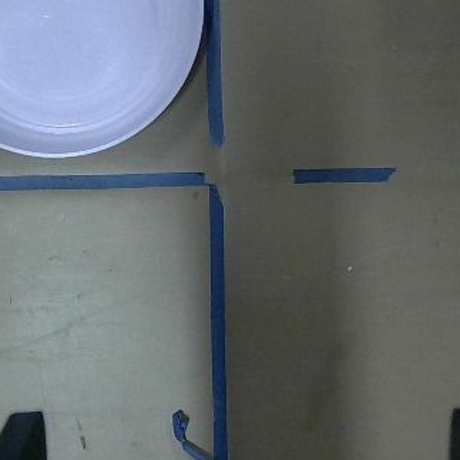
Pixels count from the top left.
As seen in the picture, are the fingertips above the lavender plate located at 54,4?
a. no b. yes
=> a
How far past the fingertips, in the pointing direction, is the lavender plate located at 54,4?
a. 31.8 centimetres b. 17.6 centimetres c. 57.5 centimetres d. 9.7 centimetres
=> a
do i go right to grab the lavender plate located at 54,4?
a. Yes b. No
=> b
